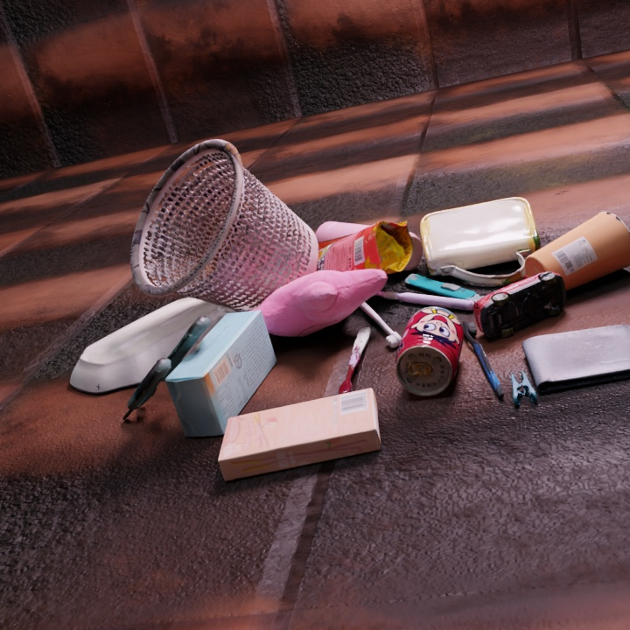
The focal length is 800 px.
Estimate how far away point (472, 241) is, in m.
1.11
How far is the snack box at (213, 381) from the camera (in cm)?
92.9
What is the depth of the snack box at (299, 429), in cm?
80.6
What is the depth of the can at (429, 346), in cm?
86.6
